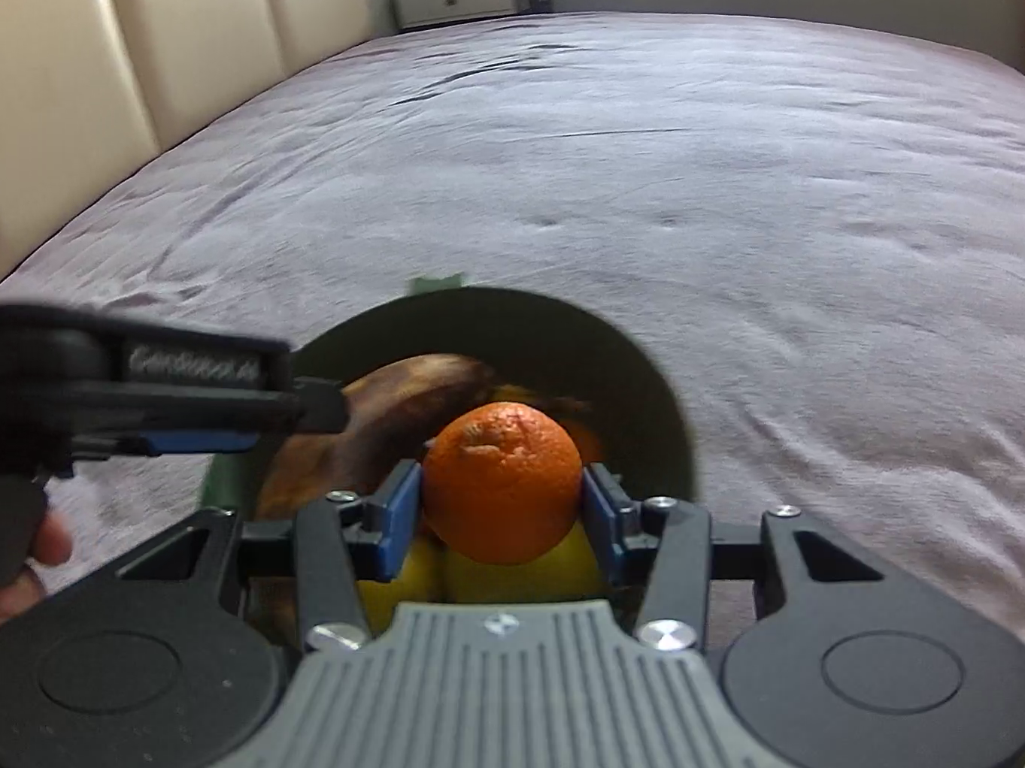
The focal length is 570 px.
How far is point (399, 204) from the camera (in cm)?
53.6
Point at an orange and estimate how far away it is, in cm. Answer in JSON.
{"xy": [501, 472], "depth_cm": 12.5}
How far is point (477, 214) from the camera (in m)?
0.494
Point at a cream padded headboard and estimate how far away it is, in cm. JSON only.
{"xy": [83, 61], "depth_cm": 73.3}
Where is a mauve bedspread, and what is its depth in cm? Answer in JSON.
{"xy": [835, 228], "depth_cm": 38.9}
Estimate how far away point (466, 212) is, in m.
0.500
